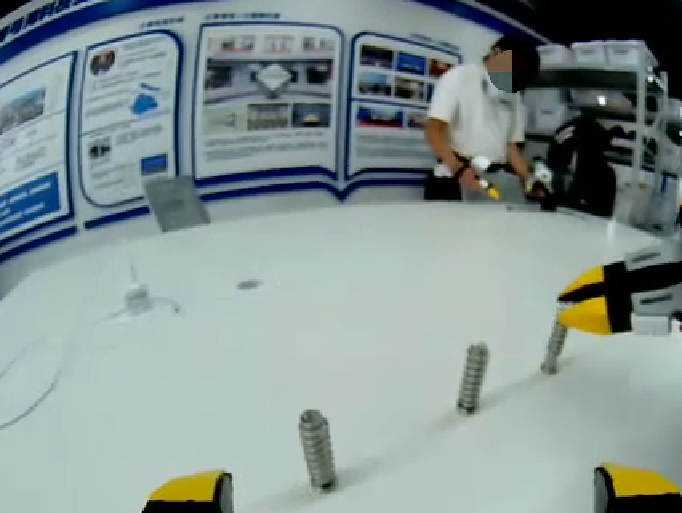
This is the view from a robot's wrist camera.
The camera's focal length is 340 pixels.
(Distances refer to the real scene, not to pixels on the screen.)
line length the spot at pixel 469,258 to the spot at pixel 346,133: 1.91 metres
line length the spot at pixel 340,157 to the spot at pixel 601,84: 2.09 metres
line length the spot at pixel 284,129 to the spot at pixel 207,230: 1.40 metres
the spot at pixel 469,258 observed depth: 0.59 metres
the spot at pixel 340,157 depth (from camera): 2.33 metres
the spot at pixel 601,84 range from camera: 1.79 metres
the spot at pixel 346,133 range from camera: 2.29 metres
depth of the spot at pixel 284,129: 2.11 metres
